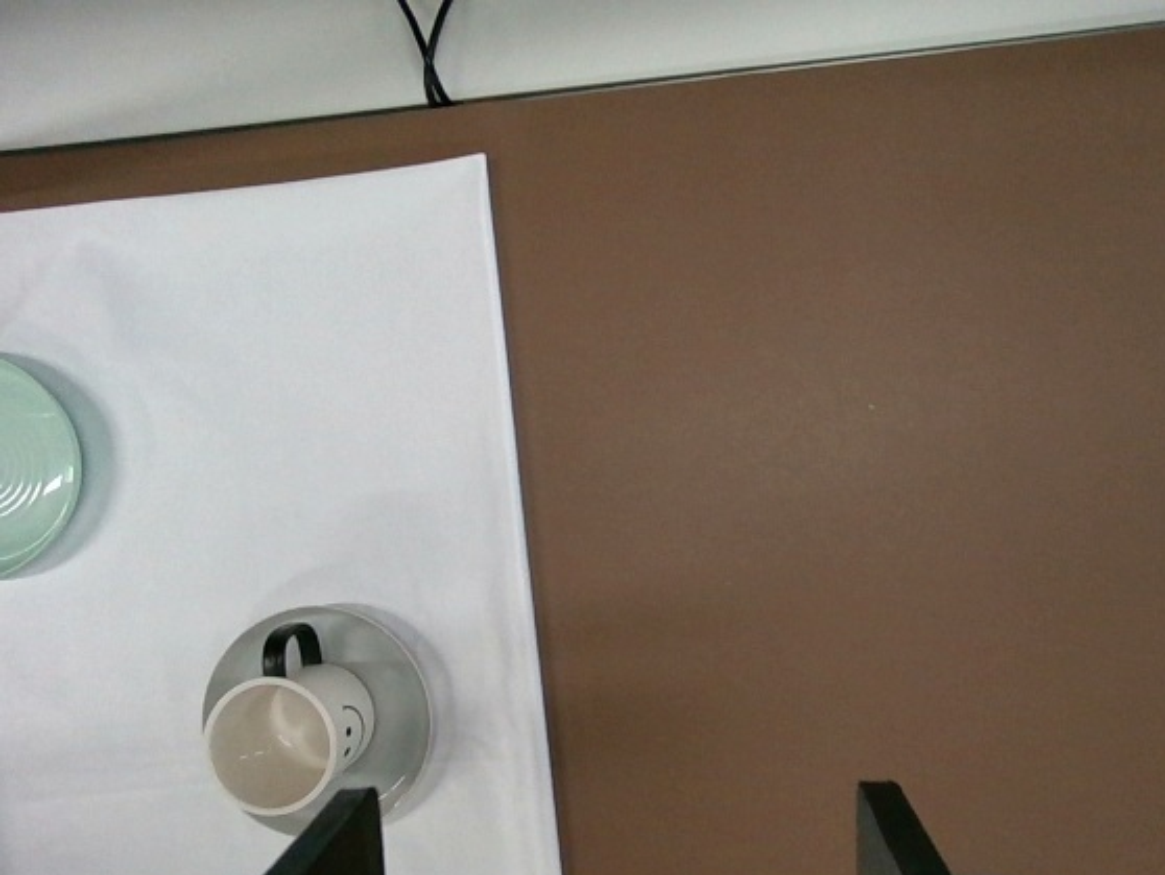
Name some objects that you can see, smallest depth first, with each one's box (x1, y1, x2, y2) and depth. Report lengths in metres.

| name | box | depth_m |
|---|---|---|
| white mug | [205, 622, 376, 817] | 0.614 |
| gray saucer | [200, 606, 432, 835] | 0.642 |
| light green plate | [0, 359, 81, 576] | 0.651 |

